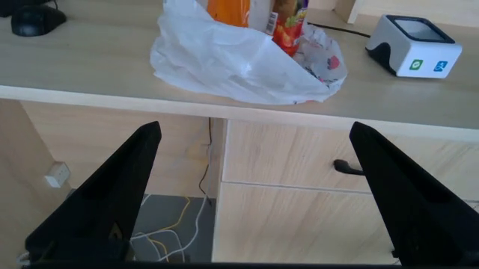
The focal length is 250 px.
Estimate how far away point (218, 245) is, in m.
0.565
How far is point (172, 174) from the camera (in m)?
1.102
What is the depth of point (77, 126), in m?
0.921
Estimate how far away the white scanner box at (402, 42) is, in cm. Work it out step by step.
Actual size: about 14.2 cm
Edge pixels: (376, 26), (450, 71)
Size in pixels = sqrt((450 - 376)^2 + (71 - 26)^2) = 87 px
Depth = focal length * actual size / size in pixels = 250 * 14.2 / 87 = 40.8 cm
